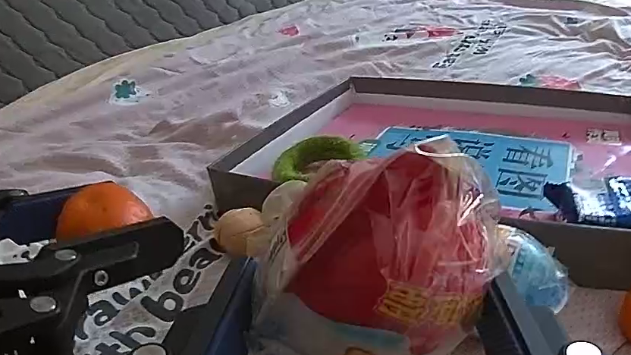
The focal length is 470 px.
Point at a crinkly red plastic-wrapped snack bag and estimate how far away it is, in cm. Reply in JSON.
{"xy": [378, 268], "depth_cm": 9.3}
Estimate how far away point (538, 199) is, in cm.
29.7
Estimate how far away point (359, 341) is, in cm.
9.3
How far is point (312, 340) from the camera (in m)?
0.09
